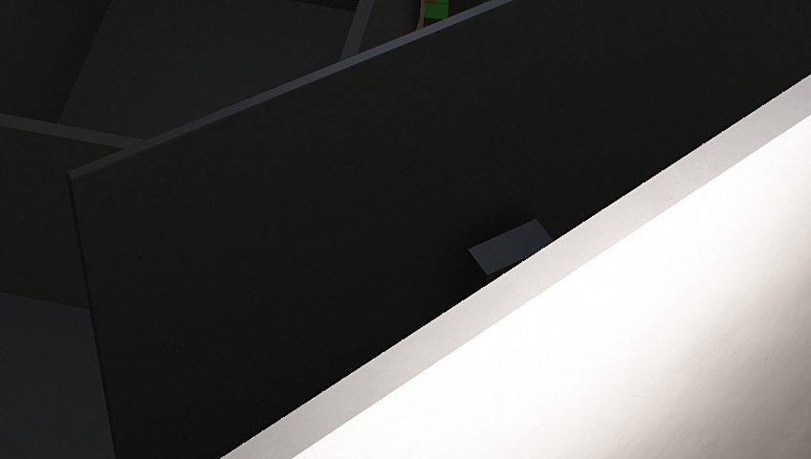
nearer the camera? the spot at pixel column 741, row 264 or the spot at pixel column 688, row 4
The spot at pixel column 741, row 264 is in front.
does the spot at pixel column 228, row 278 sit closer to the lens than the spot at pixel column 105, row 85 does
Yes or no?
yes
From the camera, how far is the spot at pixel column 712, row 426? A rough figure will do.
1.2 m, roughly.
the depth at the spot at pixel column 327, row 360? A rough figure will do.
It's 1.3 m away.
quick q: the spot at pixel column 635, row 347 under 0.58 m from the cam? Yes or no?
no
